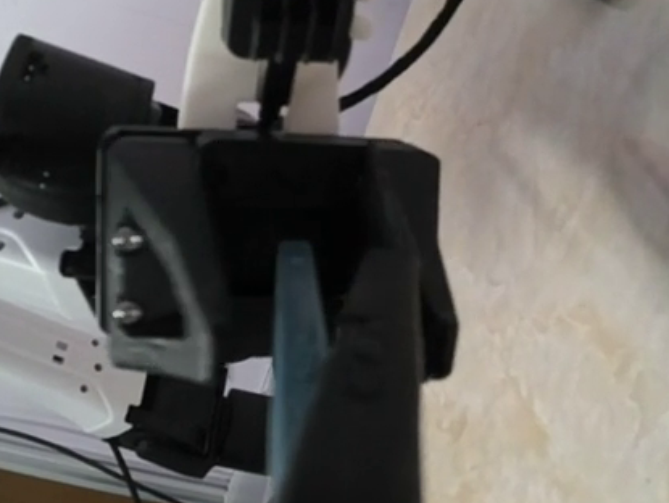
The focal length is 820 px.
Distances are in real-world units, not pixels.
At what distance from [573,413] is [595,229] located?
0.070 metres

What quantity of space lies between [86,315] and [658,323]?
0.852 ft

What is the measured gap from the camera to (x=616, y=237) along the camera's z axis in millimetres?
291

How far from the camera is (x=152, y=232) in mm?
198

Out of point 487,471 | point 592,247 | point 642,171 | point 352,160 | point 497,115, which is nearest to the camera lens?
point 352,160

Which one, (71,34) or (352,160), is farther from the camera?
(71,34)

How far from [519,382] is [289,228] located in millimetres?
143

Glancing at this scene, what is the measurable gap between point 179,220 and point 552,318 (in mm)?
184

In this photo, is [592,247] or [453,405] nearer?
[592,247]

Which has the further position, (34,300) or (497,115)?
(497,115)

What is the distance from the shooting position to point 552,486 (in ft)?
0.948

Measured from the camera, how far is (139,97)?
1.000 ft

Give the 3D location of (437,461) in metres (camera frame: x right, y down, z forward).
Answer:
(0.051, 0.103, 0.393)

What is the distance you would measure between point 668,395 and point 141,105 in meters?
0.211

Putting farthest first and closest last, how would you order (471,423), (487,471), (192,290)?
(471,423) → (487,471) → (192,290)

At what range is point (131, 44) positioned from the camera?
712 millimetres

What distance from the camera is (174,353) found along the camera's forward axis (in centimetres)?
19.7

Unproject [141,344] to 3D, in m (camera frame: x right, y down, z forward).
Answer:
(-0.052, 0.025, 0.215)

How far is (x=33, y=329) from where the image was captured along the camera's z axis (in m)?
0.524

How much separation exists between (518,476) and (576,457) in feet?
0.136

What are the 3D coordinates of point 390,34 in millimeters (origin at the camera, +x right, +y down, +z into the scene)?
(49, -189, 706)

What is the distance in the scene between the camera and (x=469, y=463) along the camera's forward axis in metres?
0.359

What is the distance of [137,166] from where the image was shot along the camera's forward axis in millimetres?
209
